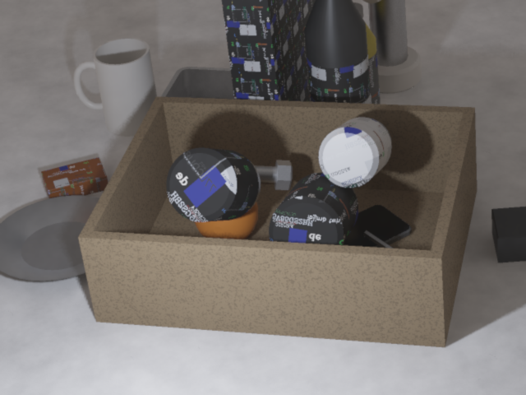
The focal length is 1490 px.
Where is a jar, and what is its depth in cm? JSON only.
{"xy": [355, 151], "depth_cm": 168.4}
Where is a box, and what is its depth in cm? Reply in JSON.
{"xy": [76, 178], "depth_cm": 191.7}
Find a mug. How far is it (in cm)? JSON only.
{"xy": [121, 83], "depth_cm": 198.4}
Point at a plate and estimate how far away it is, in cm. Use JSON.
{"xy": [45, 239], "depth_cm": 184.3}
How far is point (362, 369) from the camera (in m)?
1.589
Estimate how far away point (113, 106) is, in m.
2.009
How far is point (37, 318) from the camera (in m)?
1.720
